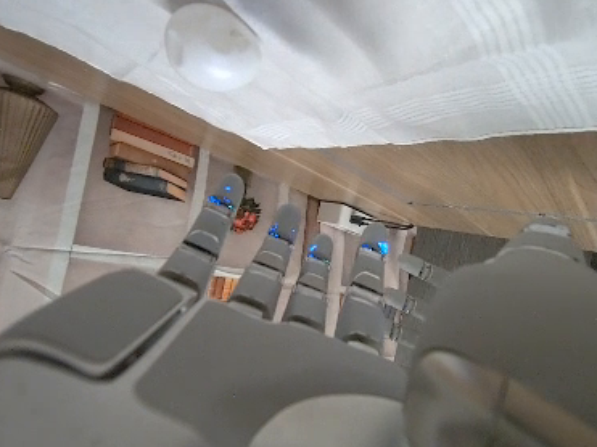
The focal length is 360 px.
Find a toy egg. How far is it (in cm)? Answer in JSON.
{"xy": [214, 44], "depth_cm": 19.8}
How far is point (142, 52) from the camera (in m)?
0.290
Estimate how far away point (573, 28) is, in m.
0.153
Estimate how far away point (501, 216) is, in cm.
51.1
